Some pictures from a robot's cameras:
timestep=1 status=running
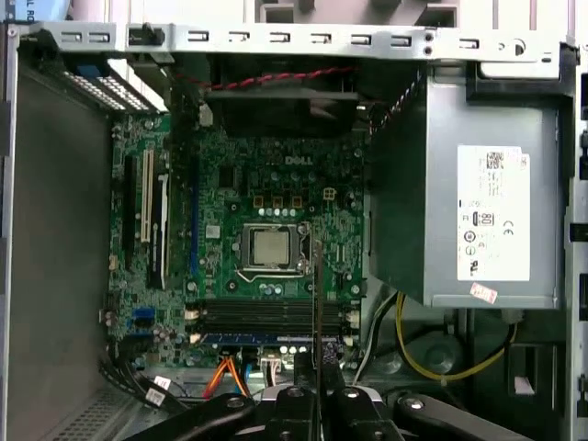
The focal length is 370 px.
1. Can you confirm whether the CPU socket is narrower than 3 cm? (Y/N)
N
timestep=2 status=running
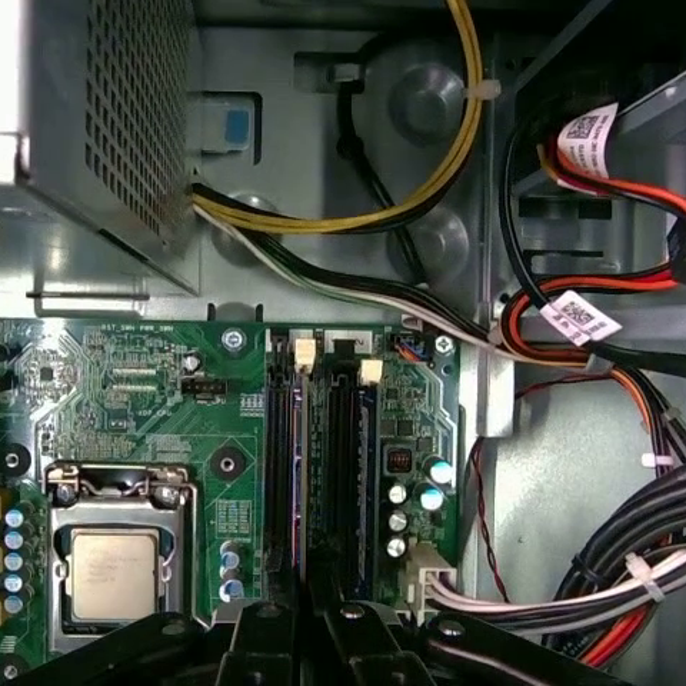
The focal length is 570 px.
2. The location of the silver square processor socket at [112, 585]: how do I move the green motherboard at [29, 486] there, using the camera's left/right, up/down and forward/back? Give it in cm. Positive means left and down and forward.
-3.0, 3.3, -0.4
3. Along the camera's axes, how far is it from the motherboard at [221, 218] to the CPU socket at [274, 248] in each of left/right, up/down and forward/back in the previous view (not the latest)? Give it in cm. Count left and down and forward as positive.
-5.1, 2.9, -0.6
